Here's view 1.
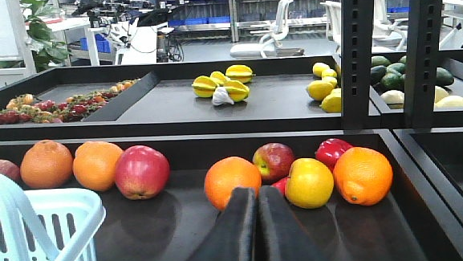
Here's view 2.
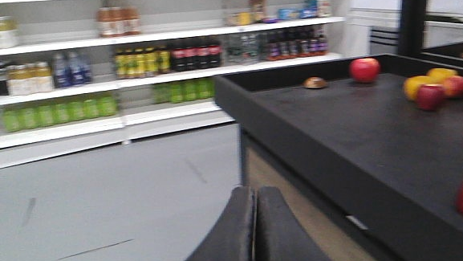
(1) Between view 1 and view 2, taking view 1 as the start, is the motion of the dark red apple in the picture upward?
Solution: yes
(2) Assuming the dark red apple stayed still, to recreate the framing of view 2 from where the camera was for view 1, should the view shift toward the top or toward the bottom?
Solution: toward the bottom
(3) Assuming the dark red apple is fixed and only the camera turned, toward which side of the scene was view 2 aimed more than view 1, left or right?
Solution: left
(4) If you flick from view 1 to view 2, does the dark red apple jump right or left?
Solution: right
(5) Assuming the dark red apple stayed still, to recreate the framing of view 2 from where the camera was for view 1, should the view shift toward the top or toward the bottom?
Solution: toward the bottom
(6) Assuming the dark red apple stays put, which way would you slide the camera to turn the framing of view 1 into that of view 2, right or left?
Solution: left
